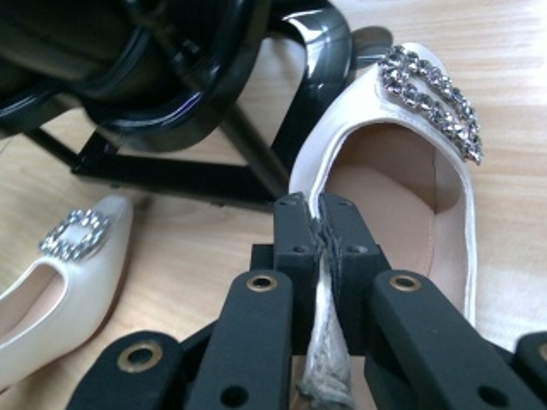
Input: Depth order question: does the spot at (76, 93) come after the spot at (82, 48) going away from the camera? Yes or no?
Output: yes
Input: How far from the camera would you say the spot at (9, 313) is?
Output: about 27.4 centimetres
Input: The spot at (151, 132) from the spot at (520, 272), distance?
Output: about 18.4 centimetres
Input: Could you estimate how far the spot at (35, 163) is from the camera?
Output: about 45.3 centimetres
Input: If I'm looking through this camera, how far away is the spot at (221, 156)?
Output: about 30.5 centimetres
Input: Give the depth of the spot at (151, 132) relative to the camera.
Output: about 17.6 centimetres
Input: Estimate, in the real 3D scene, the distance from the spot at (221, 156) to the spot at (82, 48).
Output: about 16.3 centimetres
